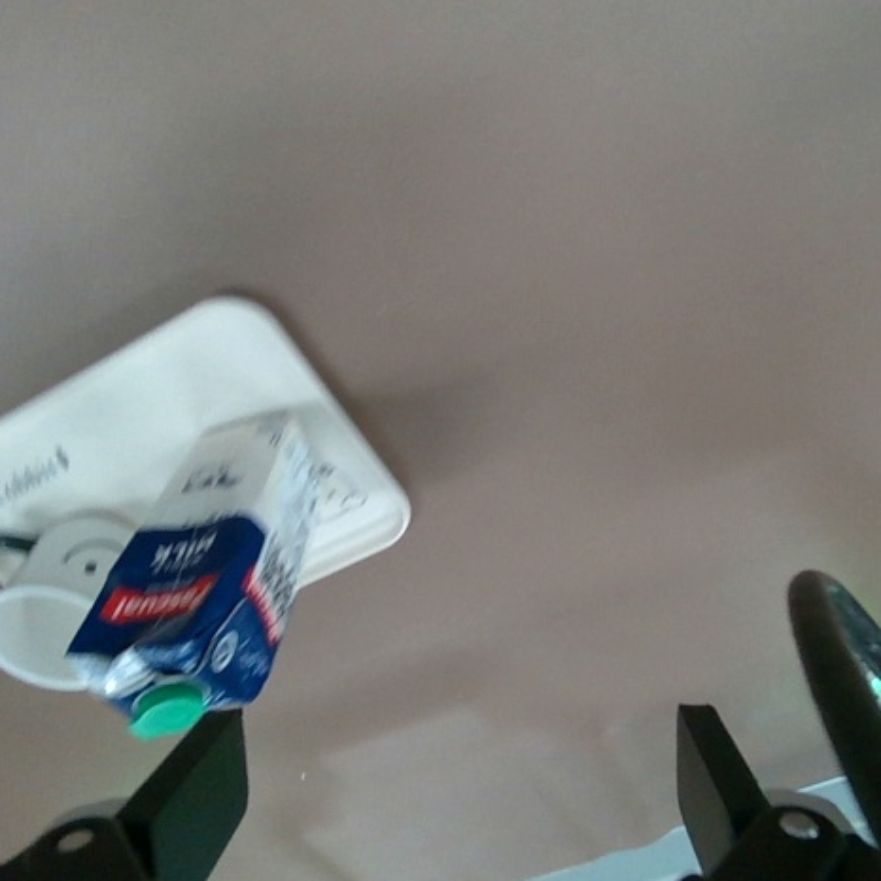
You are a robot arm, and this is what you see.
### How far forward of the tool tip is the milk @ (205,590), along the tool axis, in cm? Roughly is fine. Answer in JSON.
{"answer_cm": 20}

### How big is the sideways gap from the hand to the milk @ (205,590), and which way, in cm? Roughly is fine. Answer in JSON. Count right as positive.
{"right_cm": -14}

